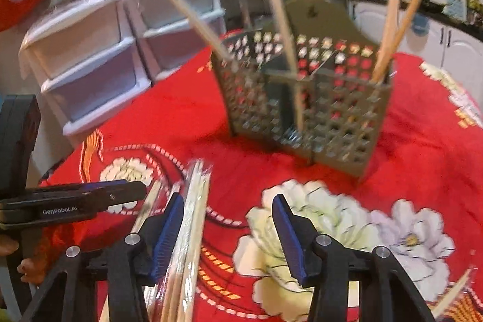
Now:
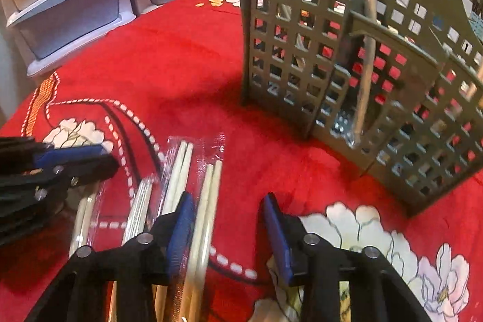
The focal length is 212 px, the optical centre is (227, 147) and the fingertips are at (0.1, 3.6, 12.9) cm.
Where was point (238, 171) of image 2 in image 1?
[228, 173]
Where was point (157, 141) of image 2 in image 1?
[181, 164]
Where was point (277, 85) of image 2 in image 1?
[247, 121]
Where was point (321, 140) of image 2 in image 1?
[281, 147]
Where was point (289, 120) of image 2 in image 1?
[261, 140]
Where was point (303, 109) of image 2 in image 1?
[263, 131]
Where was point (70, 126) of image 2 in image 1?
[121, 162]
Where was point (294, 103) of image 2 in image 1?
[258, 129]
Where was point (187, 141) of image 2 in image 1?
[198, 163]
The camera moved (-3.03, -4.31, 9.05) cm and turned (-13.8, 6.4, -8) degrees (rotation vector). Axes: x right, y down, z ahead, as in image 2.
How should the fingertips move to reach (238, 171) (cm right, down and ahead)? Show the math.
Same point in image 1: (228, 173)
Lens distortion: small
Without the rotation = (228, 173) rotated by (13.8, -6.4, 8) degrees = (204, 120)
Parallax in y = 120 - 171 = -51 px
Pixels from centre = 120 - 147 = -27 px
Depth = (focal length * move down - pixels from centre * move ahead) / parallax = (212 * (-4.31) - (-27) * 9.05) / (-51) = (-913.72 - (-244.35)) / (-51) = -669.37 / (-51) = 13.1 cm
Right of the camera = (x - centre x) * depth / focal length = (238 - 227) * 13.1 / 212 = 0.7 cm
Down from the camera = (y - centre y) * depth / focal length = (171 - 147) * 13.1 / 212 = 1.5 cm
Offset = (right, down, depth) - fingertips = (0.7, 1.5, 13.1) - (0.1, 3.6, 12.9) = (0.6, -2.1, 0.2) cm
Between the fingers? no
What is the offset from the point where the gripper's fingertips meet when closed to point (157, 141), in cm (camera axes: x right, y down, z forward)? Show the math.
Same point in image 1: (181, 164)
Lens distortion: small
Without the rotation = (181, 164) rotated by (13.8, -6.4, 8) degrees = (156, 104)
Parallax in y = 104 - 141 = -37 px
Pixels from centre = 104 - 147 = -43 px
Depth = (focal length * move down - pixels from centre * move ahead) / parallax = (212 * (-4.31) - (-43) * 9.05) / (-37) = (-913.72 - (-389.15)) / (-37) = -524.57 / (-37) = 14.2 cm
Right of the camera: about -4.9 cm
Down from the camera: about -0.4 cm
Offset = (right, down, depth) - fingertips = (-4.9, -0.4, 14.2) - (0.1, 3.6, 12.9) = (-5.0, -4.0, 1.3) cm
Between the fingers? no
